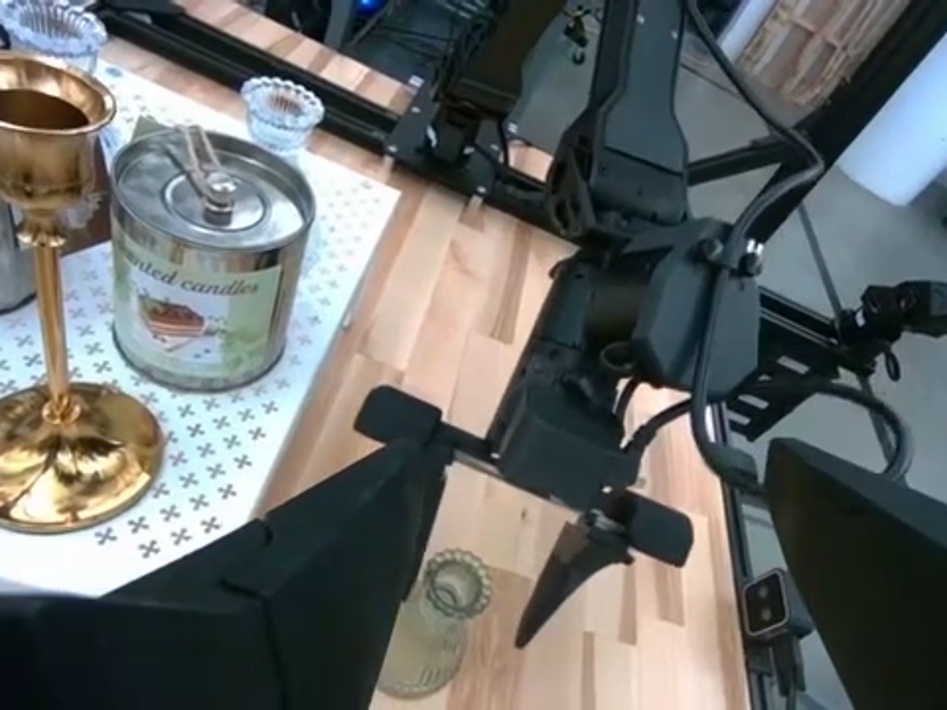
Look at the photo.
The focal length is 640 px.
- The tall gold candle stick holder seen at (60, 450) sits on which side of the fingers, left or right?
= left
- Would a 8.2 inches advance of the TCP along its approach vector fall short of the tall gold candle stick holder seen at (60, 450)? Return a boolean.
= false
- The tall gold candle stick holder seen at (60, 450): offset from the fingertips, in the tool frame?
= left by 7.7 inches / down by 2.4 inches / forward by 4.8 inches
